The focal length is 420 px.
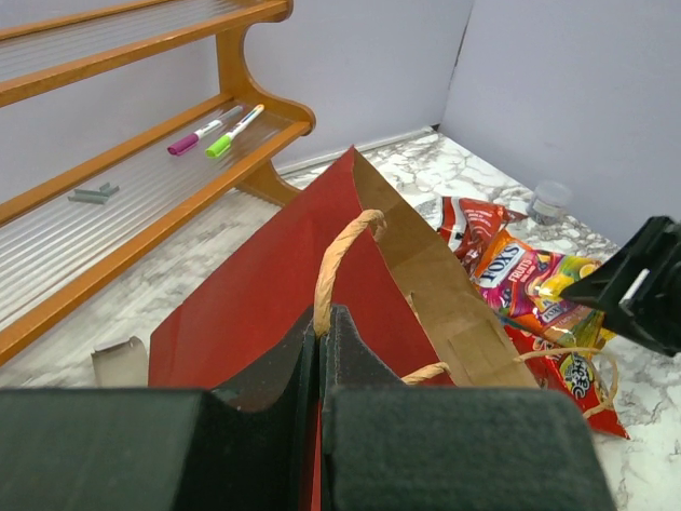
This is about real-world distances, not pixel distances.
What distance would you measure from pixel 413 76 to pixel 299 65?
0.276m

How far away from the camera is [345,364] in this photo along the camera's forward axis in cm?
9.0

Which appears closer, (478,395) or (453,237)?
(478,395)

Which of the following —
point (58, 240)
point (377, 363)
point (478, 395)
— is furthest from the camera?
point (58, 240)

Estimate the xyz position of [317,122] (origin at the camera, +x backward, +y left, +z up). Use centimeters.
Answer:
(-75.8, 4.0, 23.6)

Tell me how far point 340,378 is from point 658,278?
1.281ft

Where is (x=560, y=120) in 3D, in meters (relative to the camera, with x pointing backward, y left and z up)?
(-0.759, -0.399, 0.244)

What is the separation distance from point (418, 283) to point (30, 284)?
0.312 meters

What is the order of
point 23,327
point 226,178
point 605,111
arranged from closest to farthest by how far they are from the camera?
point 23,327 → point 226,178 → point 605,111

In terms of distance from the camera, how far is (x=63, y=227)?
0.377 metres

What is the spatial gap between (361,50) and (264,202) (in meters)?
0.309

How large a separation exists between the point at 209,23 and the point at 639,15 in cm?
62.0

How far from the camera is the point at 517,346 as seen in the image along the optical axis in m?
0.462

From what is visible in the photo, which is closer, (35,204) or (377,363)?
(377,363)

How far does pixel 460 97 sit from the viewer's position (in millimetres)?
919

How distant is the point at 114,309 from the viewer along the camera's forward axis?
19.64 inches

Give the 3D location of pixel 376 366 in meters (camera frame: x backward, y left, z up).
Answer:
(-0.089, -0.008, -0.023)

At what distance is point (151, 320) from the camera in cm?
49.3

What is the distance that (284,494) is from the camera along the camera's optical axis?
65mm

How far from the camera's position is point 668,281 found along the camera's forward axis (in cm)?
35.5

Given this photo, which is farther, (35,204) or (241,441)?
(35,204)

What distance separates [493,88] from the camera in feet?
2.776

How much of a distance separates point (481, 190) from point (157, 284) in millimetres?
575
